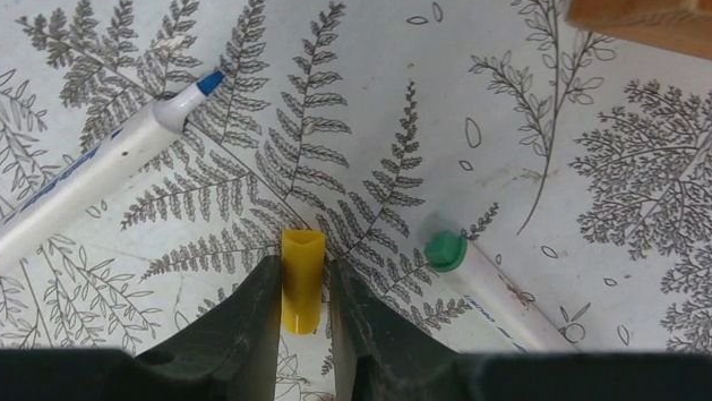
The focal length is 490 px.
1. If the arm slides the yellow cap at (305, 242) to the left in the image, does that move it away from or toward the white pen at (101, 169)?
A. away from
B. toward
B
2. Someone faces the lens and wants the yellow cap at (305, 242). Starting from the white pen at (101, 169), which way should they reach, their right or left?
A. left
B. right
A
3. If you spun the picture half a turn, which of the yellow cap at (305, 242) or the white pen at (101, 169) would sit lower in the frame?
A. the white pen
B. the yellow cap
A
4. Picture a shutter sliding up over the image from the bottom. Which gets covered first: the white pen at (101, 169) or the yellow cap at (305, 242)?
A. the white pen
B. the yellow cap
B
